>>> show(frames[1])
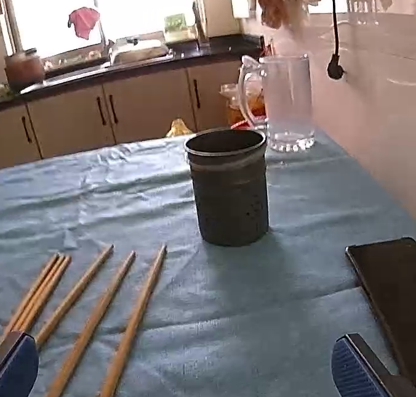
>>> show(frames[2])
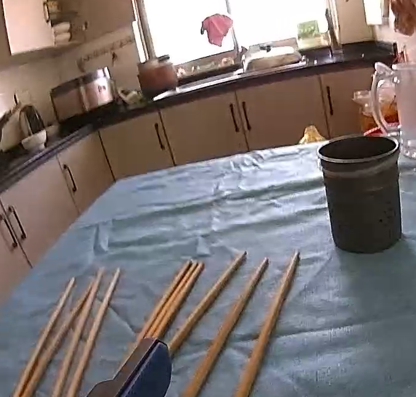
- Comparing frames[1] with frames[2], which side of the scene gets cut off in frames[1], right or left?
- Left
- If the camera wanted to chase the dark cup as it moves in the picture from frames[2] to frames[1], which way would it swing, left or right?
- Left
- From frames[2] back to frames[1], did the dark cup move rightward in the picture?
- No
